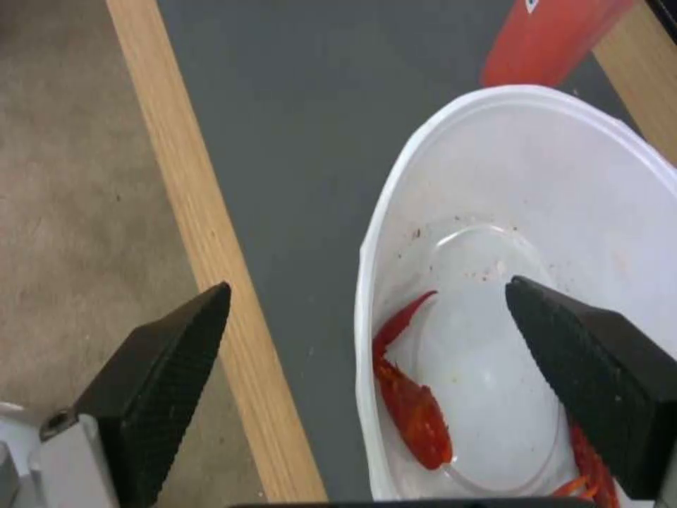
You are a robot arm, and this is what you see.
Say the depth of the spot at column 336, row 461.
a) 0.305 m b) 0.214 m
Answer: b
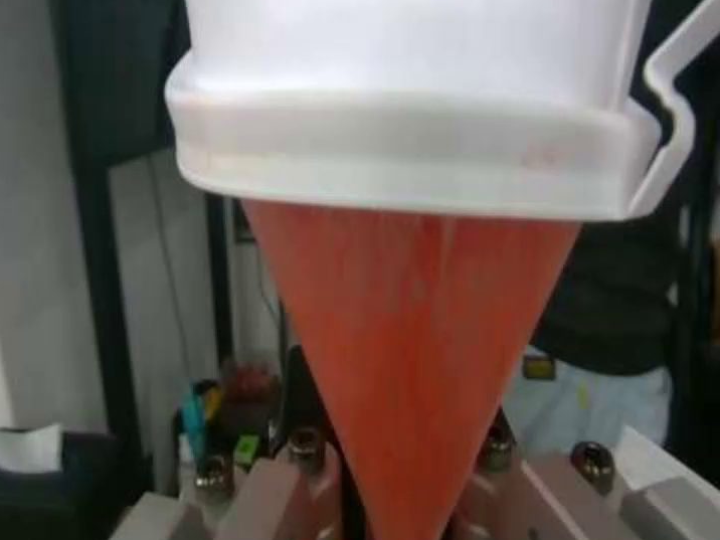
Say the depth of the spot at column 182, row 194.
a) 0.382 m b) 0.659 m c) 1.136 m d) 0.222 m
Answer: c
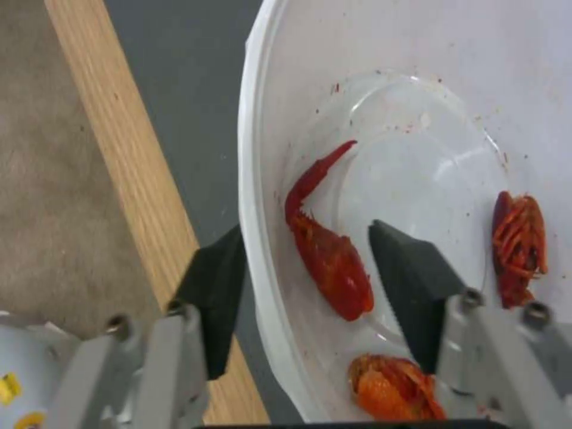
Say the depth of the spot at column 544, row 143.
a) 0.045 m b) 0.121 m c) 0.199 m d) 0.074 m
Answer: c
